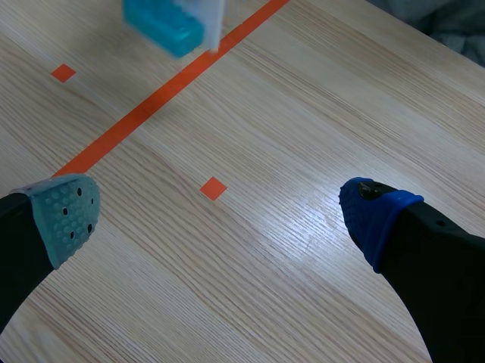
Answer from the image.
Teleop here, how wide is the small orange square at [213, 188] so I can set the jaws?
roughly 0.8 in
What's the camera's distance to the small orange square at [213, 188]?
roughly 11.7 in
